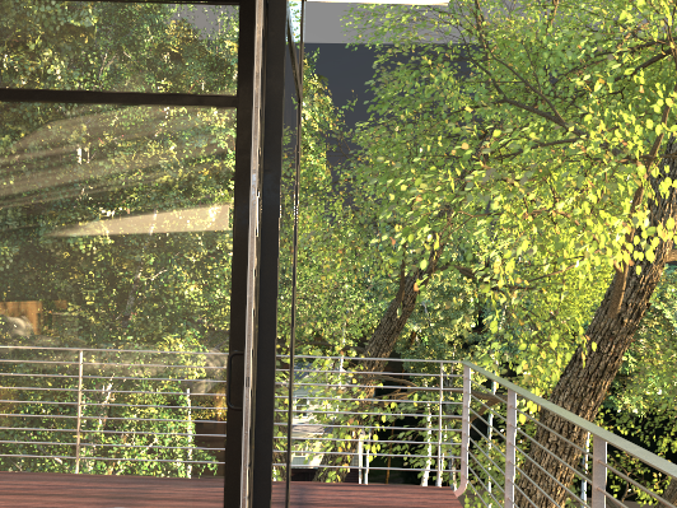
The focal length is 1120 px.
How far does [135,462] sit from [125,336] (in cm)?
56

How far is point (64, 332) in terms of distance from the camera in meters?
5.00

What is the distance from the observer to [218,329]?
16.4ft

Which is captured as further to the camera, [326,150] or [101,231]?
[326,150]

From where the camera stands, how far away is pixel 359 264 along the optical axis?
1308 cm

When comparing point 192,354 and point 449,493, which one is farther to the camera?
point 449,493

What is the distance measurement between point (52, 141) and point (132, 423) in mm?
1310

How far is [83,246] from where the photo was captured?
5012mm

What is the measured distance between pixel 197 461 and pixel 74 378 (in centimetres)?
66

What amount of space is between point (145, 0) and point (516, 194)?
2504mm

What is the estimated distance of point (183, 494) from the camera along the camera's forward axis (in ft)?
16.3

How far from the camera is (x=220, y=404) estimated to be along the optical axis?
4.99 m

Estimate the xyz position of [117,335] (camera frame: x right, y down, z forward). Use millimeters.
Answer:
(-989, 365, 4999)

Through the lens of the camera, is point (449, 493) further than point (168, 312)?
Yes

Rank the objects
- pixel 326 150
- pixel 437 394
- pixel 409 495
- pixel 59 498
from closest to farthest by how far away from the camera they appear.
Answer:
pixel 59 498
pixel 409 495
pixel 326 150
pixel 437 394

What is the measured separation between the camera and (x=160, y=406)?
4989 millimetres

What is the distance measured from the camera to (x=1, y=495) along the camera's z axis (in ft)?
16.3

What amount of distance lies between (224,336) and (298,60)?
4.19 feet

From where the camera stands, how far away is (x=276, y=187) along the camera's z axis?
10.5ft

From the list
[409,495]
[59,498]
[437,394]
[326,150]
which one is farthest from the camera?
[437,394]

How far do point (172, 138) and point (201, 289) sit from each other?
0.69 metres

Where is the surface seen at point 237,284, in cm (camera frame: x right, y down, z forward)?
(-45, 14, 500)

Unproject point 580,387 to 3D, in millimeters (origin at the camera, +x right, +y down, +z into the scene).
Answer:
(1707, 944, 7960)
